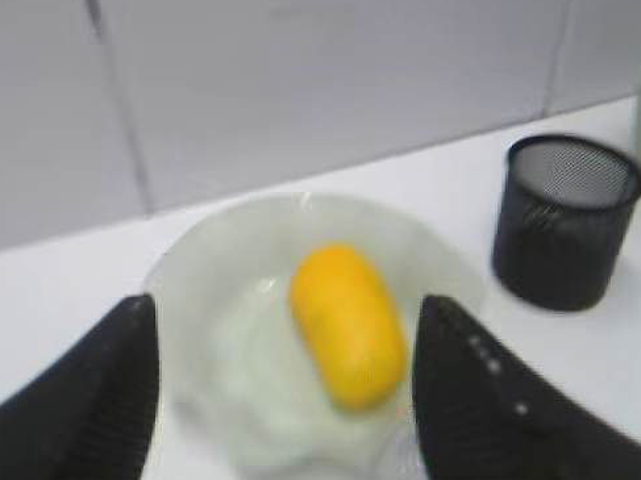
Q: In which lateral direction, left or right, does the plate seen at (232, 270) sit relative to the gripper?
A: Left.
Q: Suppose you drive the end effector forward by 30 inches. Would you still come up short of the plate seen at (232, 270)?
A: No.
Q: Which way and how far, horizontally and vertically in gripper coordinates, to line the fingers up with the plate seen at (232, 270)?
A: 1.2 inches to the left; 6.2 inches down.
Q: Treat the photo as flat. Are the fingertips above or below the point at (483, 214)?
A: Below.
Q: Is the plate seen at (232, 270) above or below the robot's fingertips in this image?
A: Above.
